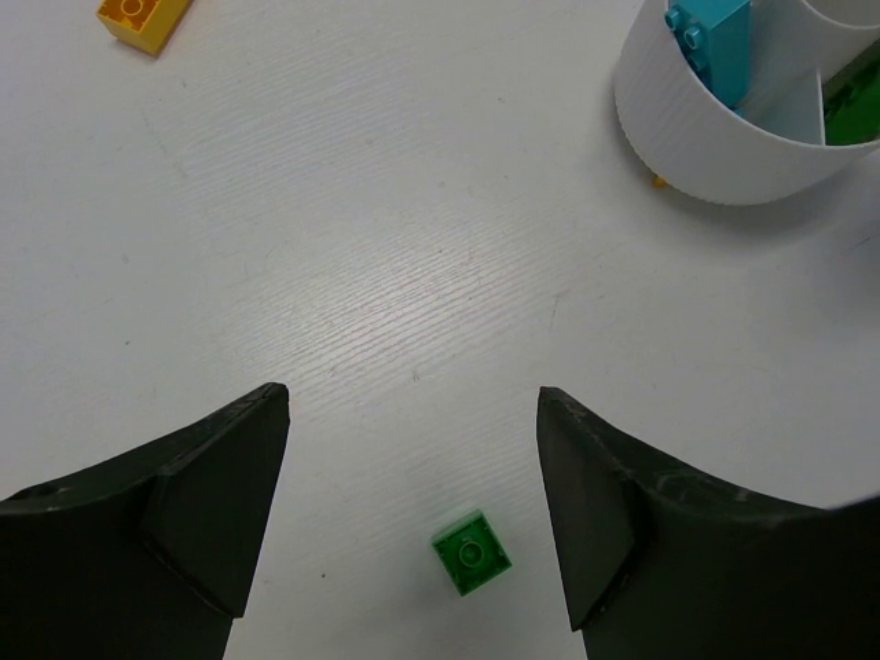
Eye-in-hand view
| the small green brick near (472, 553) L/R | Right. |
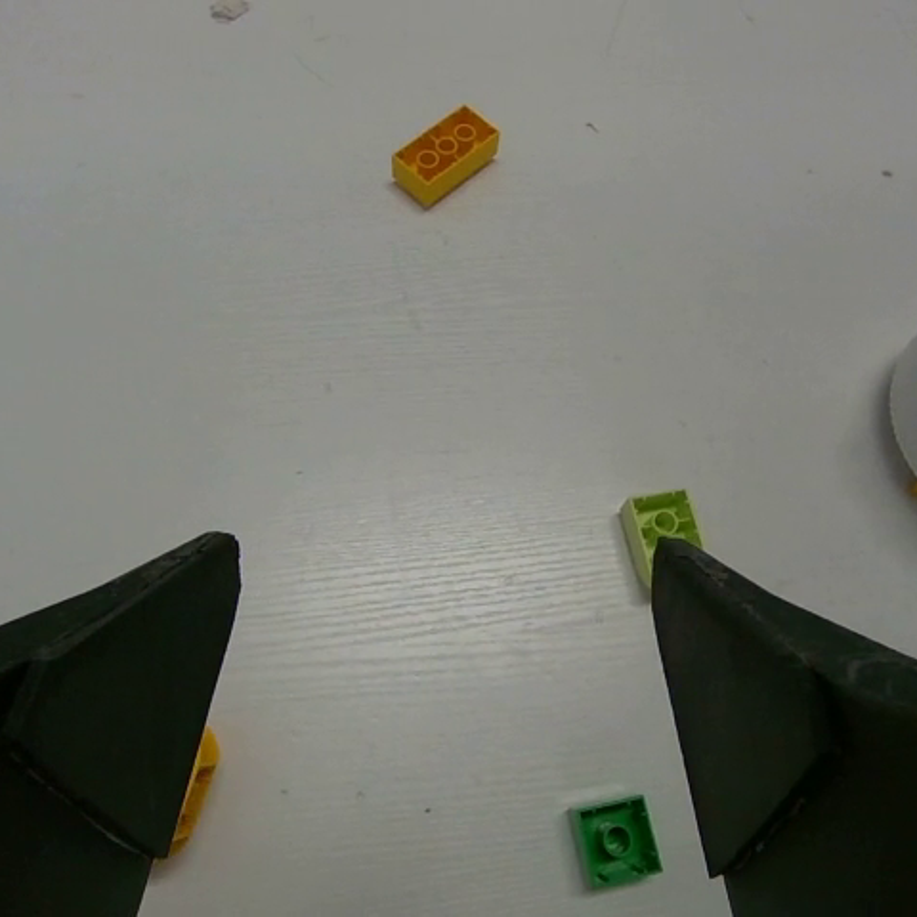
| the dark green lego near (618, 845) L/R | Right. |
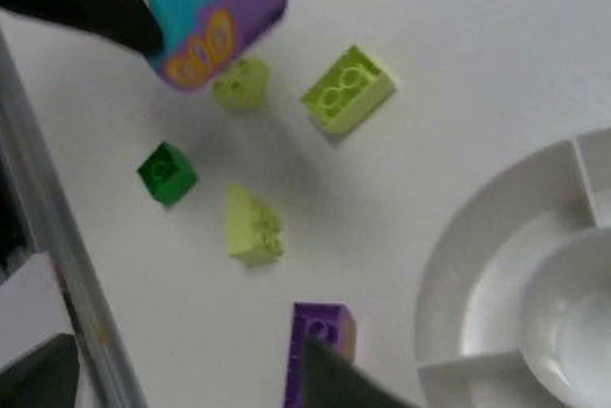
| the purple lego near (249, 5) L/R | Right. |
